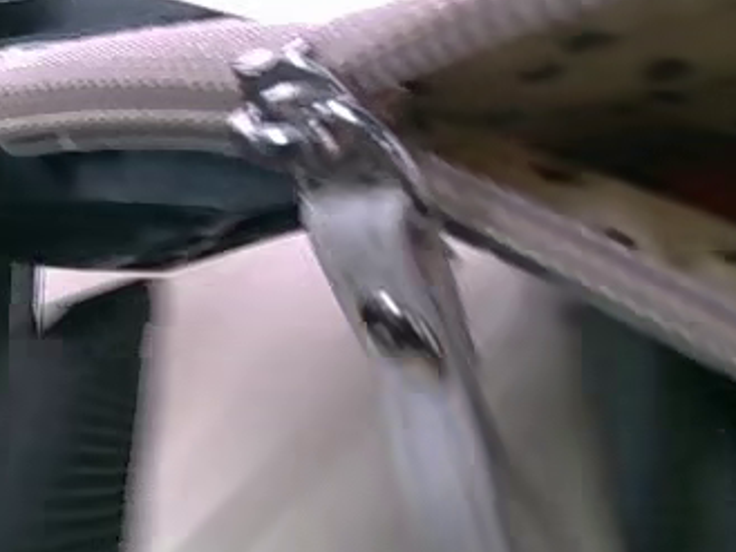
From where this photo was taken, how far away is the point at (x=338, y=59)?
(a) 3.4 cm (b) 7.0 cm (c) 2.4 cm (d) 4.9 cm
b
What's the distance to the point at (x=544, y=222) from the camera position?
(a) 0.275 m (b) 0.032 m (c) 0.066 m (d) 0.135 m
c
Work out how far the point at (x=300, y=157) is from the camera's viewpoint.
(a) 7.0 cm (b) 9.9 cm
a
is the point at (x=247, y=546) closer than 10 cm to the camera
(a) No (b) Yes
a
